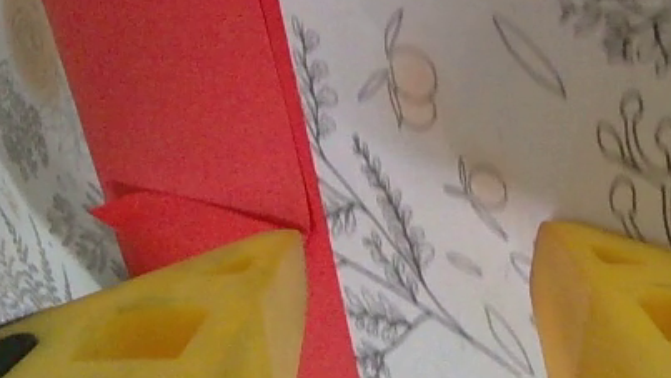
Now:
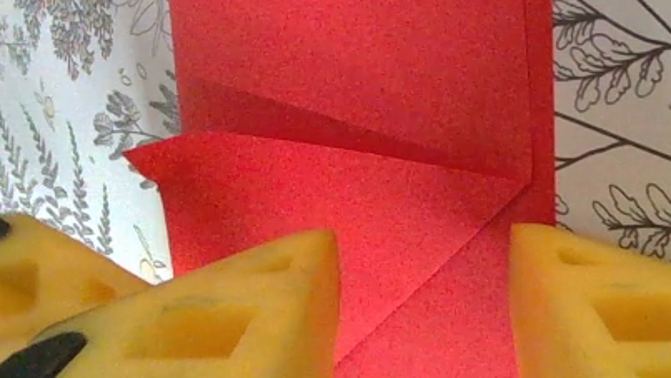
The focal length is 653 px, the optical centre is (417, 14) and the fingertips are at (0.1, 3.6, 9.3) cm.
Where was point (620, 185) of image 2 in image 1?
[349, 287]
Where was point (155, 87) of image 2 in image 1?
[83, 194]
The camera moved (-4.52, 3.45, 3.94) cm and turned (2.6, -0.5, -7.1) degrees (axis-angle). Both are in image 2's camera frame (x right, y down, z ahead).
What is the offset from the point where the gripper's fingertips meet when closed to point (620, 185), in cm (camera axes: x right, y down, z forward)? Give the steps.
Match in image 1: (349, 287)
Lens distortion: small
With the camera's turn undone = (349, 287) rotated by (-2.6, 0.5, 7.1) degrees = (318, 312)
Shift in x = 318 - 620 = -302 px
Pixels from centre = 318 - 417 = -99 px
Depth = (focal length * move right - pixels from centre * move ahead) / shift = (653 * (-4.52) - (-99) * 3.94) / (-302) = (-2951.56 - (-390.06)) / (-302) = -2561.5 / (-302) = 8.5 cm
Right of the camera = (x - centre x) * depth / focal length = (620 - 417) * 8.5 / 653 = 2.6 cm
Down from the camera = (y - centre y) * depth / focal length = (185 - 14) * 8.5 / 653 = 2.2 cm
Offset = (right, down, depth) - fingertips = (2.6, 2.2, 8.5) - (0.1, 3.6, 9.3) = (2.5, -1.4, -0.8) cm
Between the fingers? maybe
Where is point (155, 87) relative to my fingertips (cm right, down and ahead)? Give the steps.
Match in image 1: (83, 194)
Lens distortion: small
With the camera's turn undone = (83, 194) rotated by (-2.6, 0.5, 7.1) degrees = (65, 182)
Shift in y = 182 - 87 = 95 px
Pixels from centre = 182 - 14 = 168 px
Depth = (focal length * move down - pixels from centre * move ahead) / shift = (653 * 3.45 - 168 * 3.94) / 95 = (2252.85 - 661.92) / 95 = 1590.93 / 95 = 16.7 cm
Right of the camera = (x - centre x) * depth / focal length = (155 - 417) * 16.7 / 653 = -6.7 cm
Down from the camera = (y - centre y) * depth / focal length = (87 - 14) * 16.7 / 653 = 1.9 cm
Offset = (right, down, depth) - fingertips = (-6.7, 1.9, 16.7) - (0.1, 3.6, 9.3) = (-6.8, -1.7, 7.4) cm
Between the fingers? no
